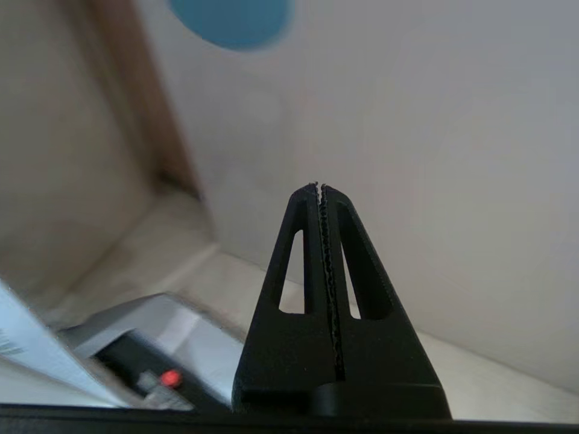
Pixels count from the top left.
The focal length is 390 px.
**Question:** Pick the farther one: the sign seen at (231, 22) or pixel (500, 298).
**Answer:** pixel (500, 298)

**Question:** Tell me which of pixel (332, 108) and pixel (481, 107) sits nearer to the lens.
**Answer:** pixel (481, 107)

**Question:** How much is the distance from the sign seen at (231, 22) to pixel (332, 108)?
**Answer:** approximately 158 millimeters

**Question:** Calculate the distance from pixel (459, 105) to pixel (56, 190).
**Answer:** approximately 844 millimeters

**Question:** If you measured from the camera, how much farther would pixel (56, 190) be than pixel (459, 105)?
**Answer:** approximately 455 millimeters

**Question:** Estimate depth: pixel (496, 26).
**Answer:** approximately 333 millimeters

